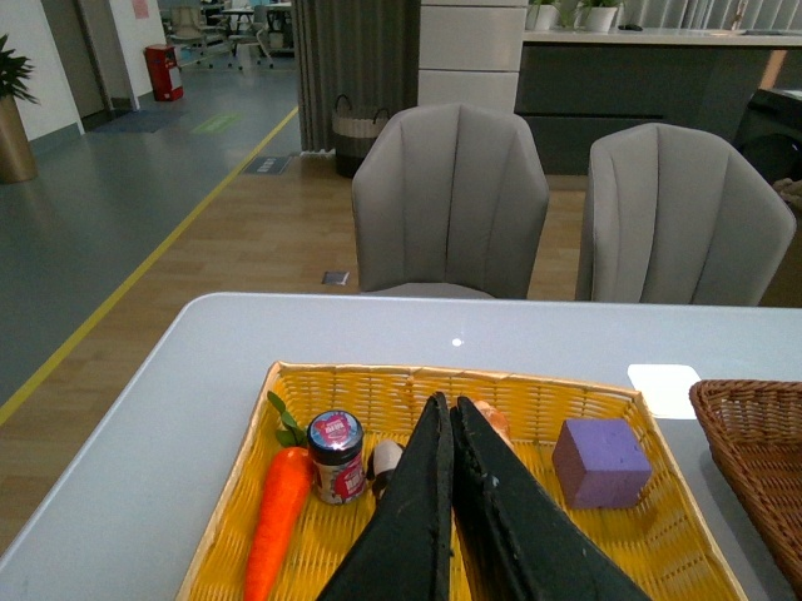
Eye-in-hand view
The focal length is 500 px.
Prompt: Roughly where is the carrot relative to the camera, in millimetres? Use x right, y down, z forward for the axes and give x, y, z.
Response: (-95, 150, 426)

